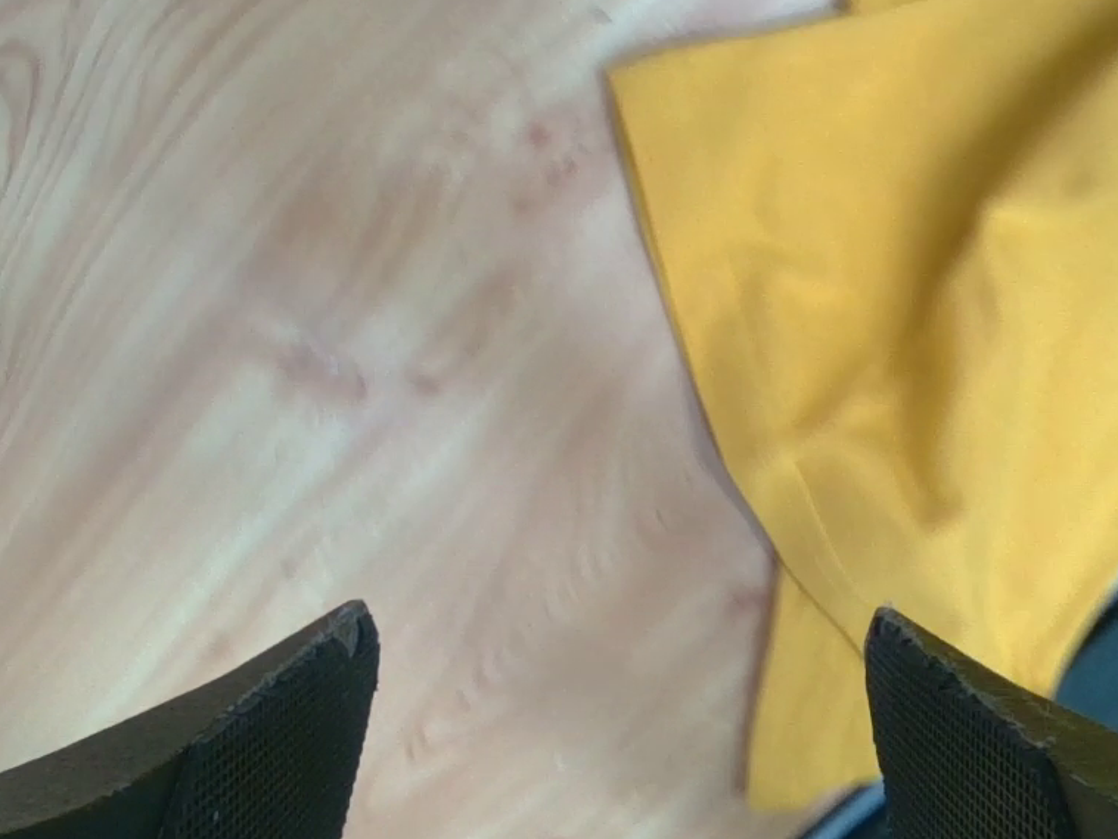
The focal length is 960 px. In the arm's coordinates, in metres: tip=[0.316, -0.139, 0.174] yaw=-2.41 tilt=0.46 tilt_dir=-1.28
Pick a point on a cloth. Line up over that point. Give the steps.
Cloth: pixel (1012, 189)
Going straight down, the gripper lands at: (515, 342)
Gap right in the picture ≈ 0.156 m
Gap up in the picture ≈ 0.041 m
Picture right, in the arm's axes = (cos(yaw), sin(yaw)) = (cos(-2.41), sin(-2.41)) = (-0.744, -0.668)
Picture up, in the arm's axes = (-sin(yaw), cos(yaw)) = (0.668, -0.744)
Move = gap right × picture right + gap up × picture up = 0.156 × (-0.744, -0.668) + 0.041 × (0.668, -0.744) = (-0.089, -0.135) m
Target = tip + move = (0.316, -0.139) + (-0.089, -0.135) = (0.227, -0.274) m
Distance to move = √((-0.089)² + (-0.135)²) = 0.162 m
Lined up before the move (within 0.02 m)? 0.162 ≥ 0.02, so no
